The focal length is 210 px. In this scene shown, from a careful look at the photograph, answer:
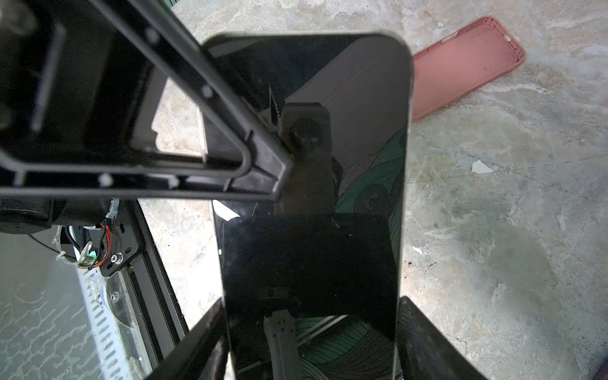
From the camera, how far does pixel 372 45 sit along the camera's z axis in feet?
0.218

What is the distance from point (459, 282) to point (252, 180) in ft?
0.820

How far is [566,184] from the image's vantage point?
0.219 meters

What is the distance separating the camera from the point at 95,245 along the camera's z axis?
0.318 m

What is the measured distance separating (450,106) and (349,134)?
0.841 feet

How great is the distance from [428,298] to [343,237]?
0.685ft

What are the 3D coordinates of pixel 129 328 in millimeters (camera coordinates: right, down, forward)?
(-248, 178, 287)

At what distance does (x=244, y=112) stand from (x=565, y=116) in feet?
1.130

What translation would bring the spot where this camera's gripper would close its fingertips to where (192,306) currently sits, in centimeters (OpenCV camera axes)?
(-15.8, 9.6, 18.6)

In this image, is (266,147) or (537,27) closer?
(266,147)

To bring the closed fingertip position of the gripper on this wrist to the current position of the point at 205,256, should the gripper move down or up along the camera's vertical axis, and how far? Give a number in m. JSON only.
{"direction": "down", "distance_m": 0.037}

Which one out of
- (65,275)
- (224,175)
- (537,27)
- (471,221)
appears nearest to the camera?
(224,175)

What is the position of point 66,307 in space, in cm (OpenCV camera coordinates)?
(-36.6, 16.7, 31.7)

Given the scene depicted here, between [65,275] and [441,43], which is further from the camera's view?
[65,275]

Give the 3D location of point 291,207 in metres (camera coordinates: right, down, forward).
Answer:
(-0.007, 0.007, 0.074)

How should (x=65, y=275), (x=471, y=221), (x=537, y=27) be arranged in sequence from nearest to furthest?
(x=471, y=221)
(x=537, y=27)
(x=65, y=275)

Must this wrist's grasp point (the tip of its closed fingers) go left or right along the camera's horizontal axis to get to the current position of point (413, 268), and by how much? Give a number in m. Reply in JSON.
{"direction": "right", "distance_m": 0.111}

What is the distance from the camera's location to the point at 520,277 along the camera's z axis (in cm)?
21.2

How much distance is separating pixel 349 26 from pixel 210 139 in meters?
0.336

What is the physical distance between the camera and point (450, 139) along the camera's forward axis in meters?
0.253

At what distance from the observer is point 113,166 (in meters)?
0.055

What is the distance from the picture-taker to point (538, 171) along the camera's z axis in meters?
0.227

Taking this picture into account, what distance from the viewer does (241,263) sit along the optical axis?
76 mm

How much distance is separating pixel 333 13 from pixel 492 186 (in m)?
0.313

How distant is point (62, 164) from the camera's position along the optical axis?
5.1cm

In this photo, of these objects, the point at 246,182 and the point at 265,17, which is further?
the point at 265,17

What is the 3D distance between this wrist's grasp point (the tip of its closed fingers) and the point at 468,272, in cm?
21.0
